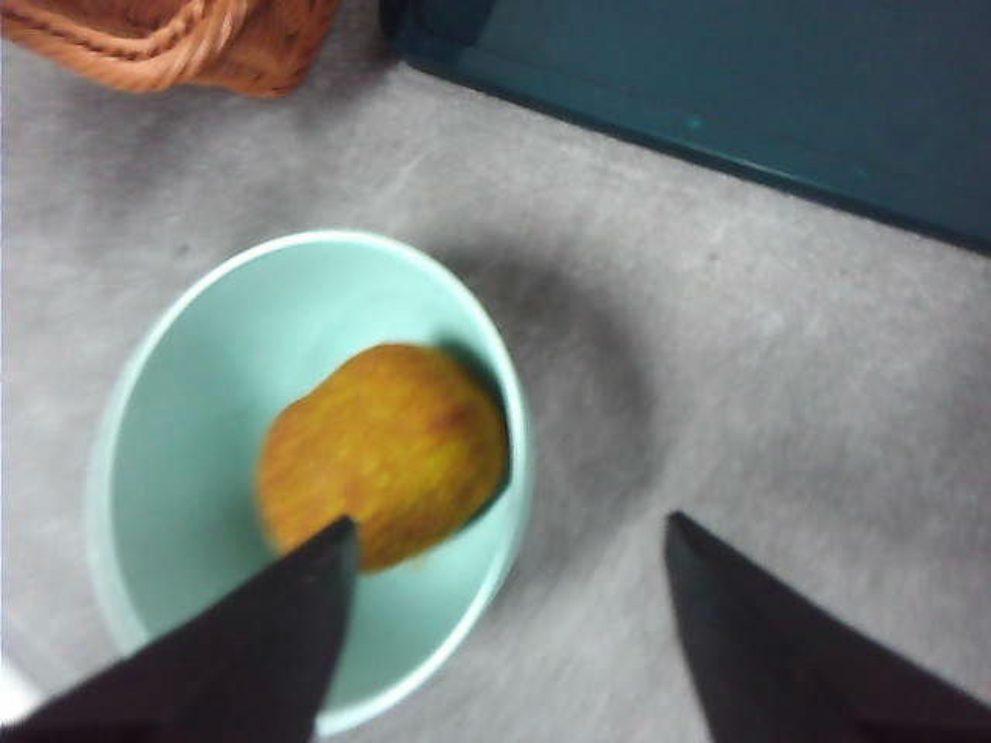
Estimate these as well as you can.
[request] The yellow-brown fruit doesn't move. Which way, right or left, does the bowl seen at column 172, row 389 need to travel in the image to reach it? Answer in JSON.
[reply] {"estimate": "right"}
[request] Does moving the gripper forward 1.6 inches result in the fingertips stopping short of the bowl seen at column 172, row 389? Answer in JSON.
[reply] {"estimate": true}
